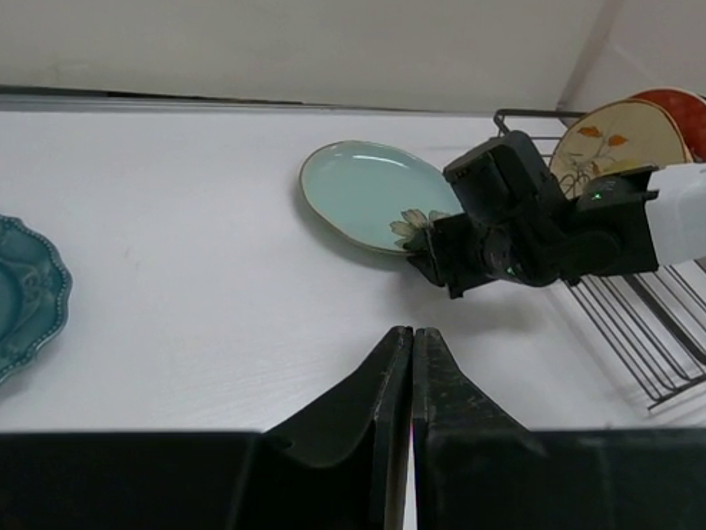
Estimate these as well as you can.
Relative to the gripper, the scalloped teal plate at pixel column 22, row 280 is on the left.
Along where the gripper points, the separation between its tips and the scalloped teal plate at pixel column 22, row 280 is 0.187 m.
